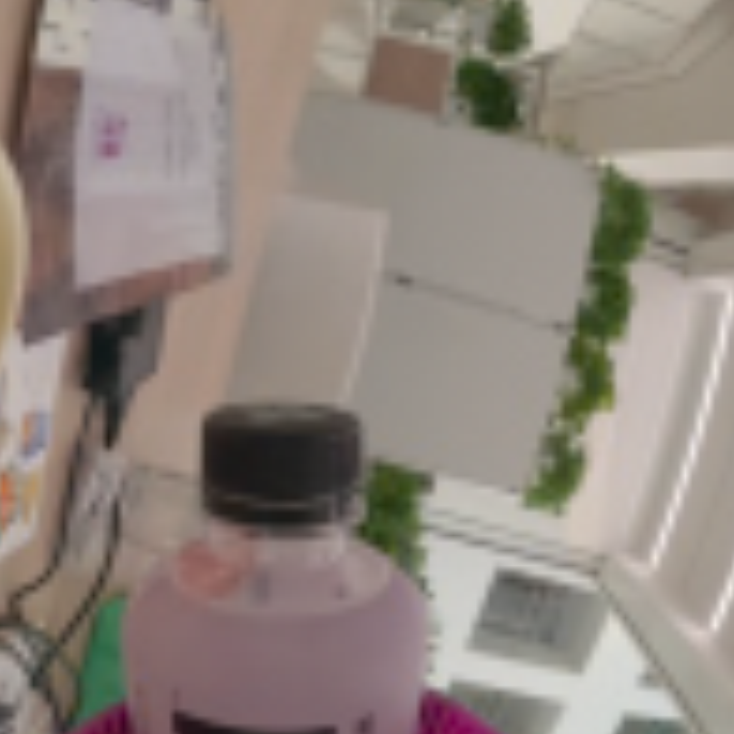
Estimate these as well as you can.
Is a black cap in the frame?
Yep

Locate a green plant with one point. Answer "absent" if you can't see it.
(602, 325)

